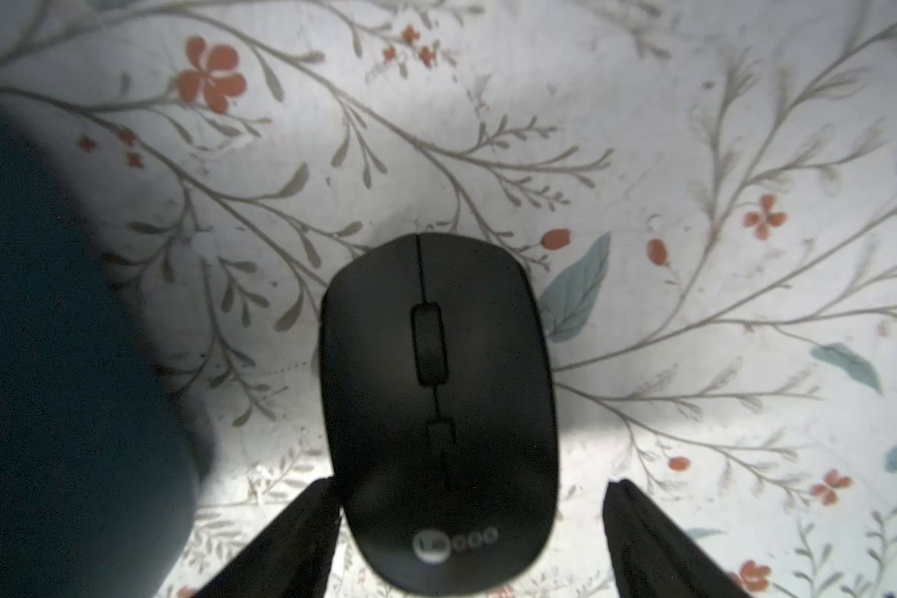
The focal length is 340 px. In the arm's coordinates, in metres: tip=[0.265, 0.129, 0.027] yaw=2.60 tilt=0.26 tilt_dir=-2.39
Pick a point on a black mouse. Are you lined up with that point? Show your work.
Black mouse: pixel (436, 404)
Where the gripper would land: (478, 497)
Offset right in the picture: about -0.010 m
Offset up in the picture: about 0.031 m
Picture right, in the arm's axes = (cos(yaw), sin(yaw)) = (cos(2.60), sin(2.60)) = (-0.857, 0.516)
Picture up, in the arm's axes = (-sin(yaw), cos(yaw)) = (-0.516, -0.857)
Move = offset right * picture right + offset up * picture up = -0.010 * (-0.857, 0.516) + 0.031 * (-0.516, -0.857) = (-0.007, -0.032) m
Goal = tip + move = (0.265, 0.129) + (-0.007, -0.032) = (0.258, 0.097) m
Length of the move = sqrt((-0.007)^2 + (-0.032)^2) = 0.033 m
Lined up (within 0.02 m)? 0.033 >= 0.02, so no
